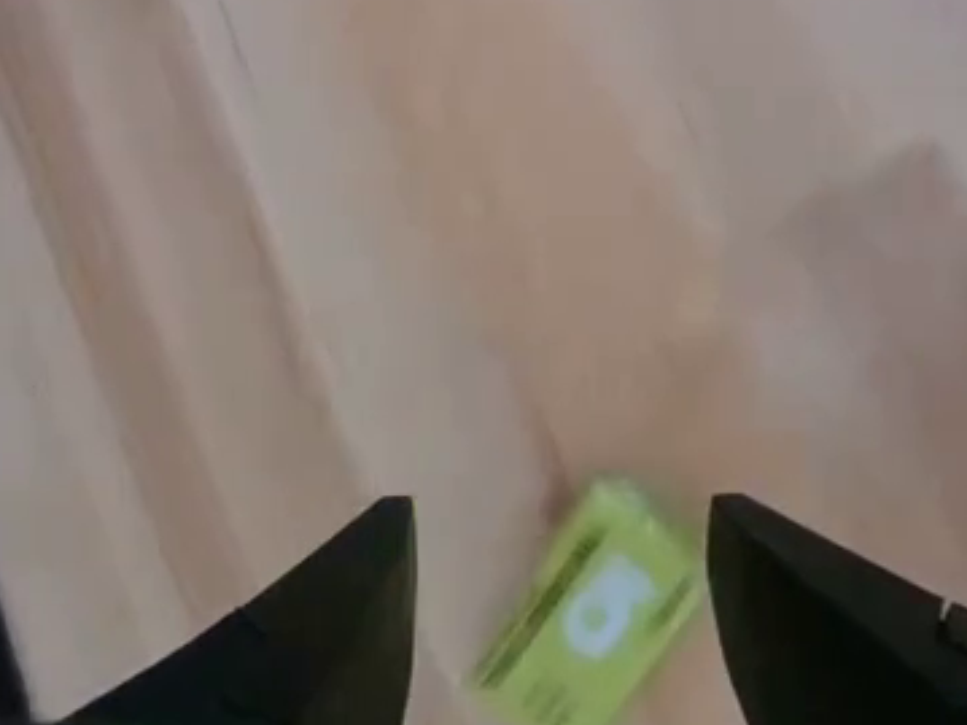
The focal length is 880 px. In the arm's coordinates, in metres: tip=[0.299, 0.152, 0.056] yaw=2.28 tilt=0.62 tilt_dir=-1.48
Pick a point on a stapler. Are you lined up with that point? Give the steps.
Stapler: pixel (585, 621)
Going straight down, the gripper lands at: (725, 489)
Error right in the image ~ -0.022 m
Error up in the image ~ -0.024 m
Image right, in the arm's axes = (cos(yaw), sin(yaw)) = (cos(2.28), sin(2.28)) = (-0.651, 0.759)
Image up, in the arm's axes = (-sin(yaw), cos(yaw)) = (-0.759, -0.651)
Move = error right * image right + error up * image up = -0.022 * (-0.651, 0.759) + (-0.024) * (-0.759, -0.651) = (0.033, -0.001) m
New position = tip + move = (0.299, 0.152) + (0.033, -0.001) = (0.332, 0.151) m
Length of the move = sqrt(0.033**2 + (-0.001)**2) = 0.033 m
Lined up (within 0.02 m)? 0.033 >= 0.02, so no
